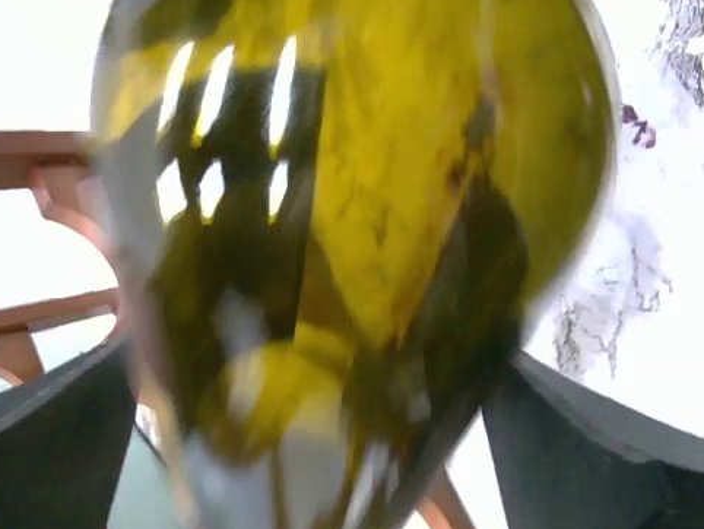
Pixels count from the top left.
Q1. Does the surface at [634, 272] lie beyond 15 in of the camera? Return a boolean.
A1. false

Q2. Judging from the image, how far is the surface at [551, 427] from the surface at [634, 272]? A rough figure will do.
A2. Approximately 7 in.

Q3. Which sits further from the lens, the surface at [50, 500] or the surface at [0, 219]?
A3. The surface at [0, 219], it's more distant.

